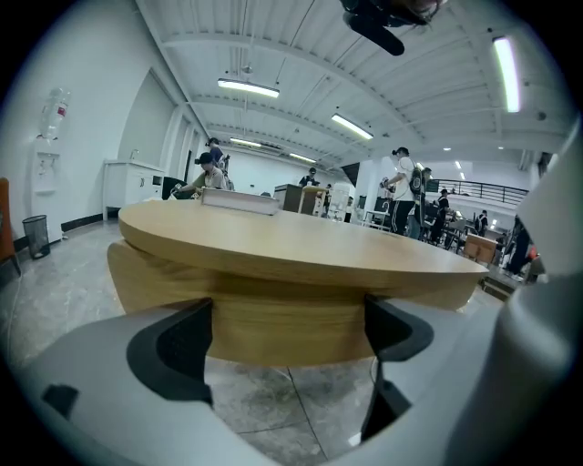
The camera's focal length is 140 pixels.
Measured from the camera, the farther of the spot at x=188, y=263 and the spot at x=228, y=146 is the spot at x=228, y=146.
Measured in 3D, the distance from the spot at x=188, y=263 to the spot at x=302, y=195 is 142.2 centimeters.
From the camera's viewpoint, the farther of the spot at x=234, y=226 and the spot at x=302, y=195 is the spot at x=302, y=195.
